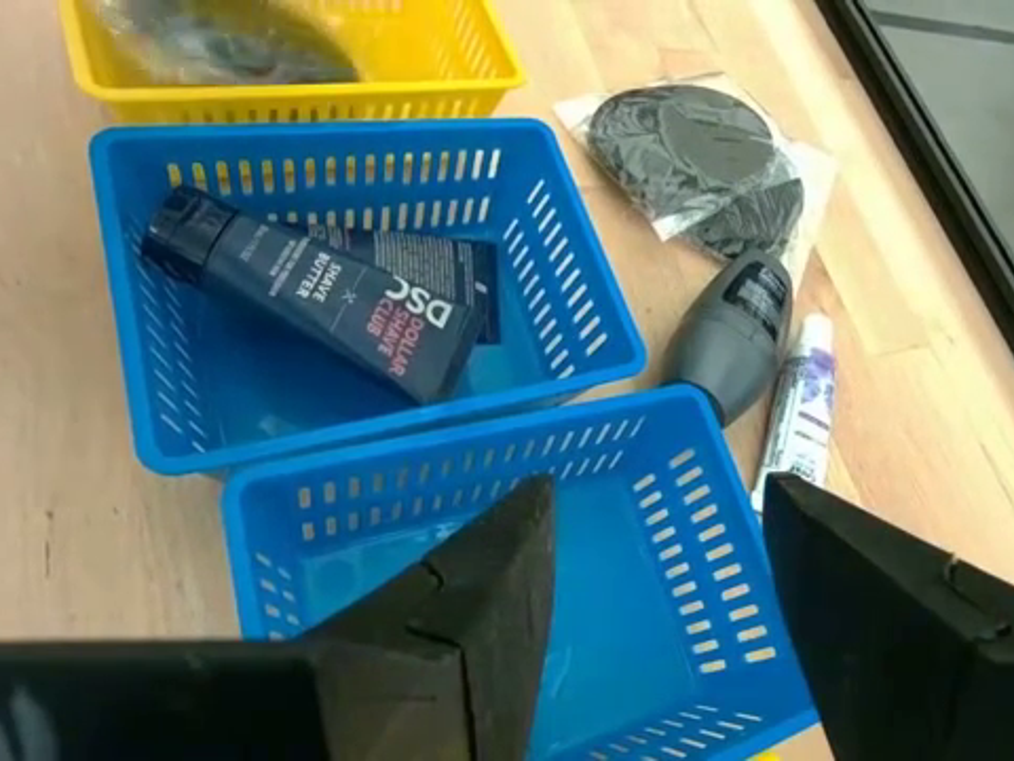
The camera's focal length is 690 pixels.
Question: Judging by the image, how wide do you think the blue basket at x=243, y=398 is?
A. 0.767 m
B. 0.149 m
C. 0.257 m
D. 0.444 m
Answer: B

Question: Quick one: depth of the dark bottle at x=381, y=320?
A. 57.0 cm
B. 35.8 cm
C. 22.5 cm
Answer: C

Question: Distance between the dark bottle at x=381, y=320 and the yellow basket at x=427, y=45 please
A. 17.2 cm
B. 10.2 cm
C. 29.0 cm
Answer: A

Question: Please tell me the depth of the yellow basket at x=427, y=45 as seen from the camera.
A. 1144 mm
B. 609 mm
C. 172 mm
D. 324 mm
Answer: D

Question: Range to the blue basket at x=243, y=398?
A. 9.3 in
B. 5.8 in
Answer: A

